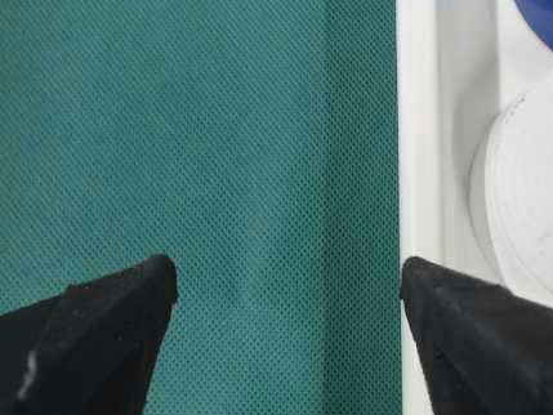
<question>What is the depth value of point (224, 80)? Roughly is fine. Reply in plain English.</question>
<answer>Close to 0.24 meters.</answer>
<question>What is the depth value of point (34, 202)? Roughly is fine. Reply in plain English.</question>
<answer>Close to 0.23 meters.</answer>
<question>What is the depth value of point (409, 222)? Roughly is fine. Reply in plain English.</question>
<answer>Close to 0.20 meters.</answer>
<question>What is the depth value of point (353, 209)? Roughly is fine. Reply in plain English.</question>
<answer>Close to 0.24 meters.</answer>
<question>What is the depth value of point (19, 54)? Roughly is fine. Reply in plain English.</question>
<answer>Close to 0.24 meters.</answer>
